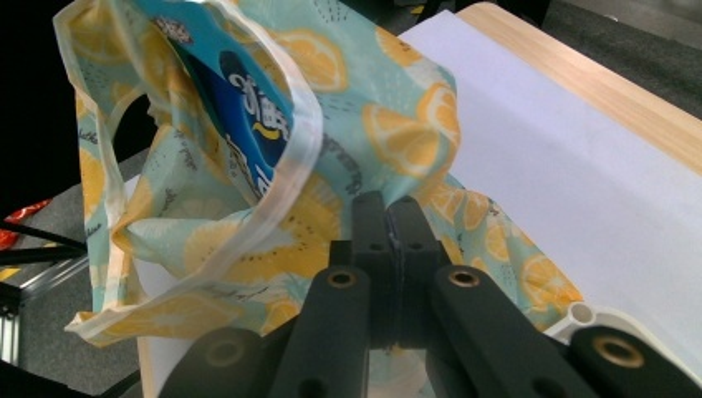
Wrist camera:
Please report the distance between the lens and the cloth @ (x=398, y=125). 12.1 centimetres
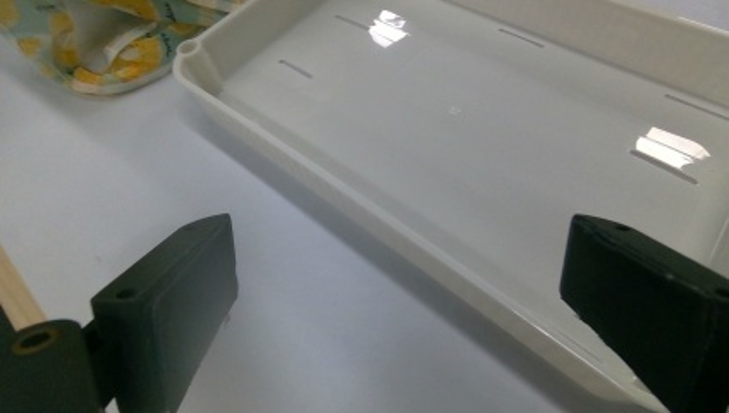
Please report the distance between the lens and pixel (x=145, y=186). 23.8 centimetres
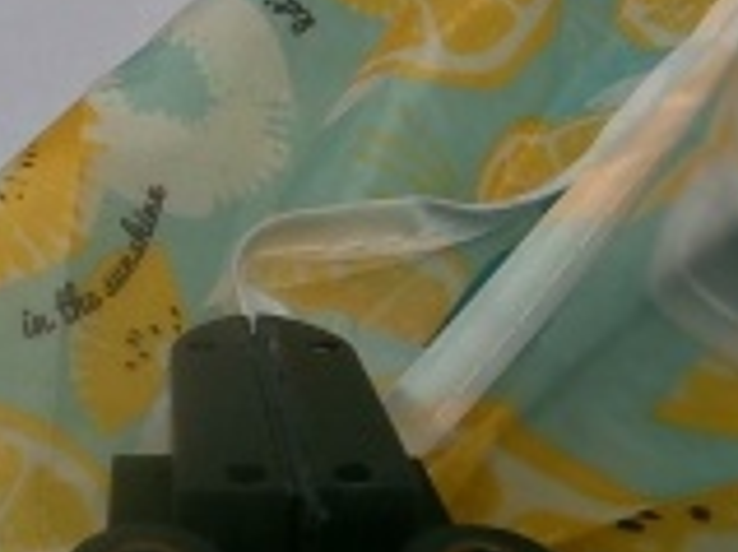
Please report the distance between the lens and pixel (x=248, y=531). 7.9 centimetres
